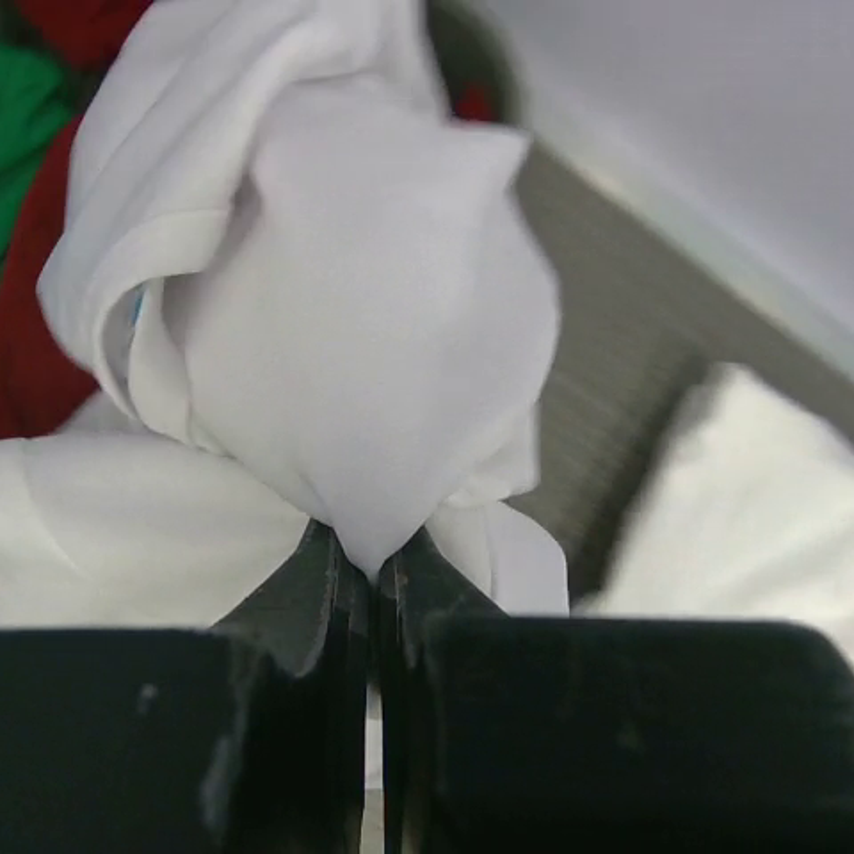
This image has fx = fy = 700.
- how far from the fabric at (86,31) are the gripper tips right now
- Right now, the fabric at (86,31) is 29.0 cm from the gripper tips.
- In the approach direction, what's the distance between the fingertips and the cloth at (762,520)?
- For the fingertips to be even with the cloth at (762,520), the arm must advance 10.9 cm.
- How far left or right should I steer the arm to line up with the cloth at (762,520)?
- In the left-right direction, the cloth at (762,520) is displaced from the claw by 19.8 cm to the right.
